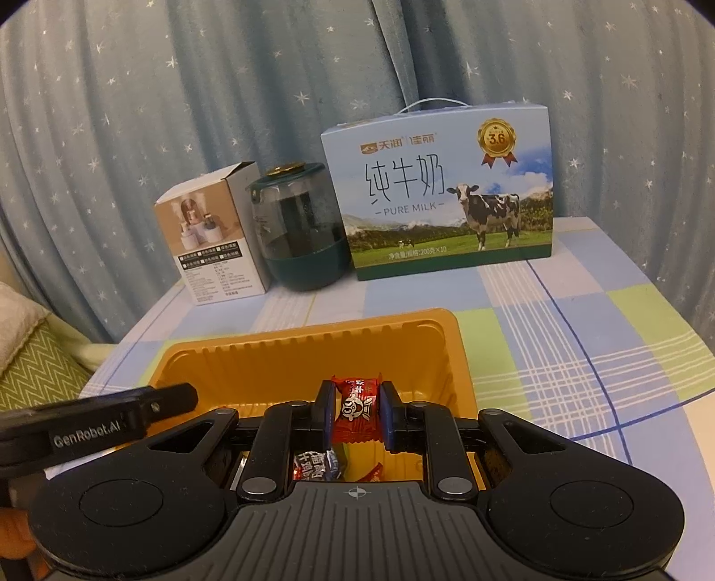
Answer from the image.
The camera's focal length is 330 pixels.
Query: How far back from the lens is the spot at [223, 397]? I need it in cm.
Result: ~31.2cm
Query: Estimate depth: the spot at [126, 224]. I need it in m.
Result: ~0.695m
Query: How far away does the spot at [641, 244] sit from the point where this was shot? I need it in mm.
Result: ~531mm
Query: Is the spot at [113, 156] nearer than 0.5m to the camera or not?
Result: No
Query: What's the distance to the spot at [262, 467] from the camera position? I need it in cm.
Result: ~6.2cm
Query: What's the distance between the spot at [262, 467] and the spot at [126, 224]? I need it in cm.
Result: ~89.1cm
